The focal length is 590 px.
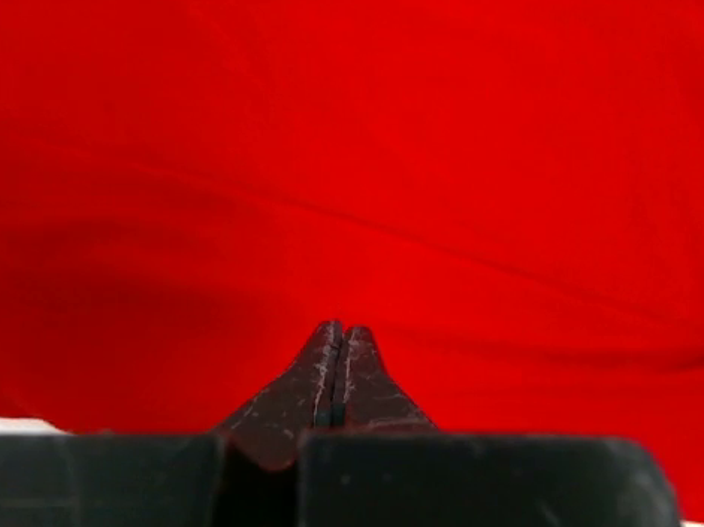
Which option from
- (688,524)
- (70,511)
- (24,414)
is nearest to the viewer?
(70,511)

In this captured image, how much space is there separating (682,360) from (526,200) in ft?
0.400

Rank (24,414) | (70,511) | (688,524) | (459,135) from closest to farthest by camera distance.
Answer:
(70,511), (24,414), (459,135), (688,524)

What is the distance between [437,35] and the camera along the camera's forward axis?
0.830ft

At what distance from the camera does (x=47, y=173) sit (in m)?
0.225

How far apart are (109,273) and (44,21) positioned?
0.097 m

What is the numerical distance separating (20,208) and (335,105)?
12.9cm

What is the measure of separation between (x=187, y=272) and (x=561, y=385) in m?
0.182

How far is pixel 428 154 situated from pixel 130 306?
13.9 cm

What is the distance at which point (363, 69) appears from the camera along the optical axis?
24.8cm

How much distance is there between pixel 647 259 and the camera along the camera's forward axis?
11.17 inches

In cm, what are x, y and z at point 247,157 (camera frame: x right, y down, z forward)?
(-4.2, -4.3, 24.1)

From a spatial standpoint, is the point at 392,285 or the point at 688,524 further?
the point at 688,524

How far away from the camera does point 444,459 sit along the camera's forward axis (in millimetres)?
34

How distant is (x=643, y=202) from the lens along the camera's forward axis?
28.1cm

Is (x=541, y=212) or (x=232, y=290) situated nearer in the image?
(x=232, y=290)

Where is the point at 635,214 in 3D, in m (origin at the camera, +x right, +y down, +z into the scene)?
(0.138, -0.024, 0.280)

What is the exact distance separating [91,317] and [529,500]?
0.229 m

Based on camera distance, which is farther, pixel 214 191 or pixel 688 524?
pixel 688 524

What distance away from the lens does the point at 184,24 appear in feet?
0.761

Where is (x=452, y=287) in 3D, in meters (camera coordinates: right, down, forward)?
(0.045, 0.011, 0.265)

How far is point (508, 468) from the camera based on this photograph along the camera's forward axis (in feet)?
0.109

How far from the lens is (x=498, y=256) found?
10.54 inches
